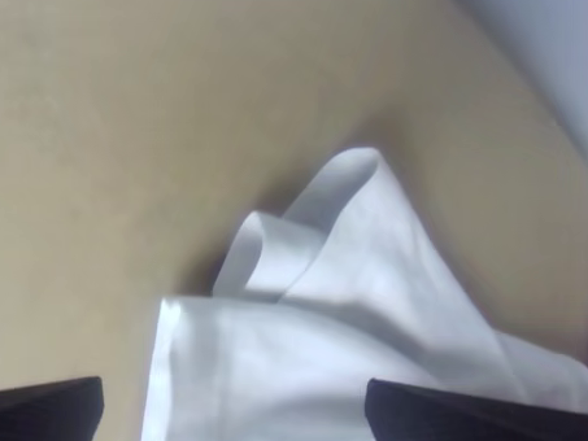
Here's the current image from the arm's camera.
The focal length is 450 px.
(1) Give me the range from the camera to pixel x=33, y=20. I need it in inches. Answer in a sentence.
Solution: From the lens, pixel x=33, y=20 is about 6 in away.
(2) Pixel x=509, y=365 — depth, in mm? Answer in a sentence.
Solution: In camera coordinates, pixel x=509, y=365 has a depth of 287 mm.
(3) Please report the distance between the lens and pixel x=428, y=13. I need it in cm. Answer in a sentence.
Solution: Looking through the camera, pixel x=428, y=13 is about 30 cm away.
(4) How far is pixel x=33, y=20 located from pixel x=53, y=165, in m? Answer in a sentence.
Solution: Taking depth into account, pixel x=33, y=20 and pixel x=53, y=165 are 0.06 m apart.
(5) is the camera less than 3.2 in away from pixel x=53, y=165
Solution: No
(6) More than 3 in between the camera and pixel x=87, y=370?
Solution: Yes
